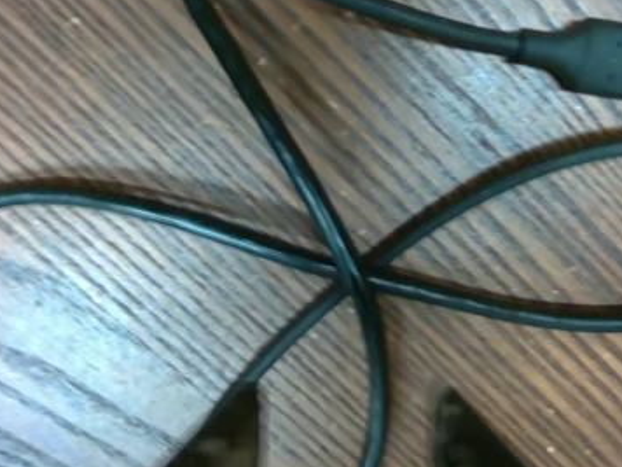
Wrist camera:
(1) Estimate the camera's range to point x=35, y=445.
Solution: 0.141 m.
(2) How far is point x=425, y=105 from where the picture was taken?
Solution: 0.116 m.
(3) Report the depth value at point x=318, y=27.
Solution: 0.114 m.
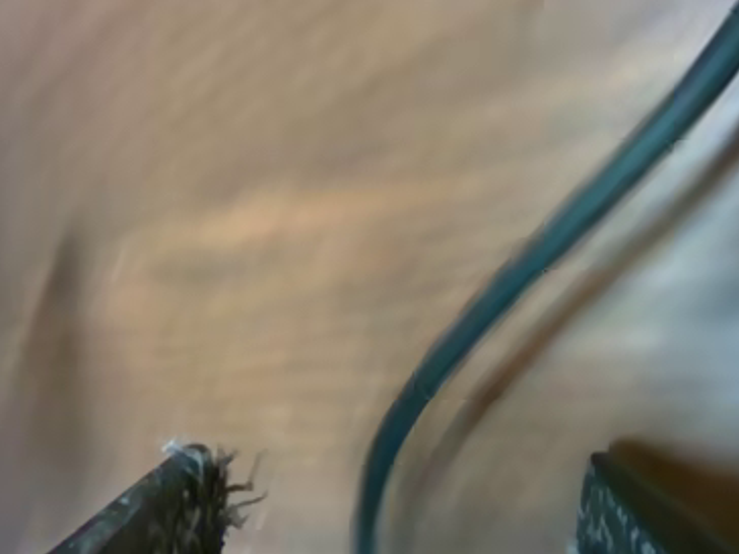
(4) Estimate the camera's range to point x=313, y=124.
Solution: 0.143 m.
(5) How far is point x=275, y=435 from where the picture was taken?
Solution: 0.151 m.
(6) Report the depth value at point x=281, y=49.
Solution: 0.149 m.
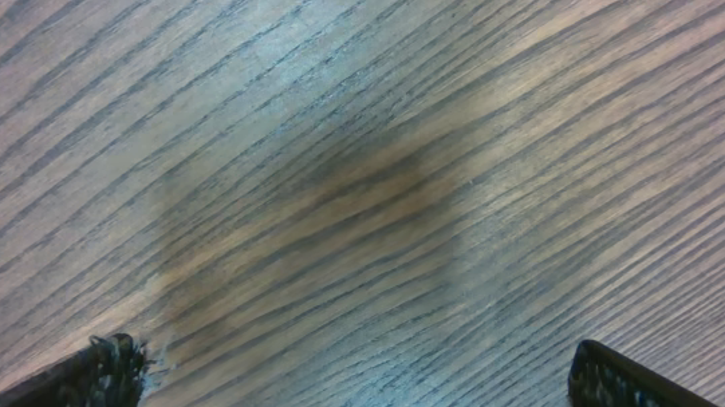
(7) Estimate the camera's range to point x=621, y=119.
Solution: 0.147 m.
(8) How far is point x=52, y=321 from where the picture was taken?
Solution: 0.145 m.
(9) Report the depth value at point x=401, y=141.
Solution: 0.143 m.
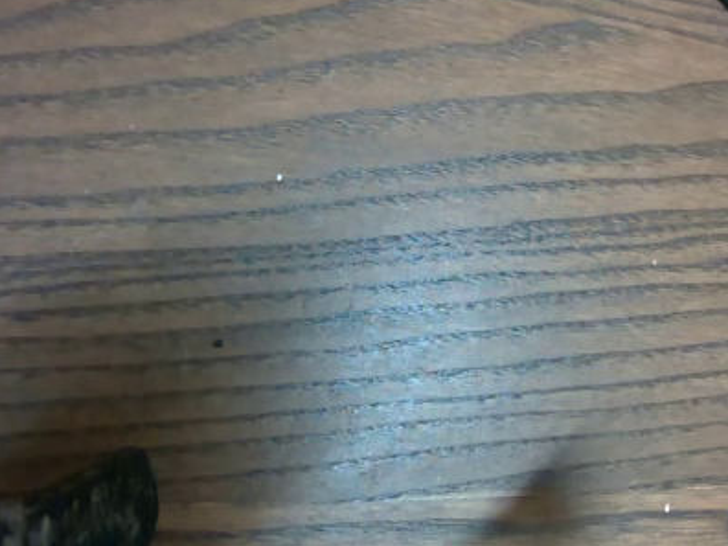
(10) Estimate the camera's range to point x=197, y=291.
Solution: 0.123 m.
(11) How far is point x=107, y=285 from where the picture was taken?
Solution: 0.121 m.
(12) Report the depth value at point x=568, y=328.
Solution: 0.134 m.
